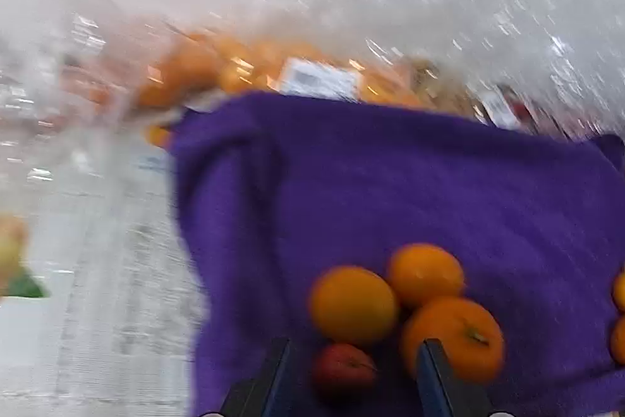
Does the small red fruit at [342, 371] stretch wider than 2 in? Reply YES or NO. NO
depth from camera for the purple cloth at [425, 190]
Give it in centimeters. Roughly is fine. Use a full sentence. The purple cloth at [425, 190] lies at roughly 25 cm from the camera.
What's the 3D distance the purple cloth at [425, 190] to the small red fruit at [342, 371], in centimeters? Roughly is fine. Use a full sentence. The purple cloth at [425, 190] and the small red fruit at [342, 371] sit about 15 cm from each other.
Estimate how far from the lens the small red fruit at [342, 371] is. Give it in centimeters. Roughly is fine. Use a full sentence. The small red fruit at [342, 371] appears at a camera distance of 14 cm.
